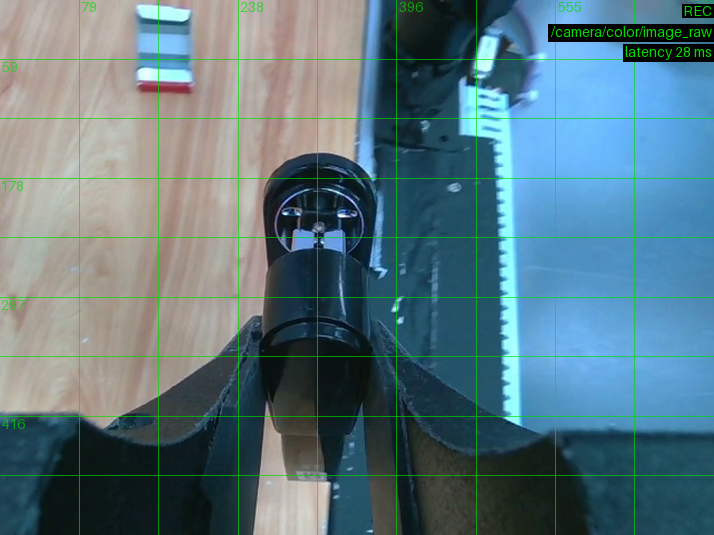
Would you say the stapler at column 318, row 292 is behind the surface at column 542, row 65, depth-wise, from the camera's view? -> no
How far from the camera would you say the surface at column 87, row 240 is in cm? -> 30
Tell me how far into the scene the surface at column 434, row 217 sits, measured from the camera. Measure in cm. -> 37
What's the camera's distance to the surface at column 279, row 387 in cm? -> 9
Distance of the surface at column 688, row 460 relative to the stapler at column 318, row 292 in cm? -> 9
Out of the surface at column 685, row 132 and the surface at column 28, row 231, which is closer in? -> surface at column 28, row 231
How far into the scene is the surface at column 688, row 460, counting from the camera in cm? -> 3
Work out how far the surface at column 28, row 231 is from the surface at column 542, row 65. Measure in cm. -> 44
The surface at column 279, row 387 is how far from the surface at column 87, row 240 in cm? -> 27
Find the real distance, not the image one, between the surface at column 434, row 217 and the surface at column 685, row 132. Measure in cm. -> 29
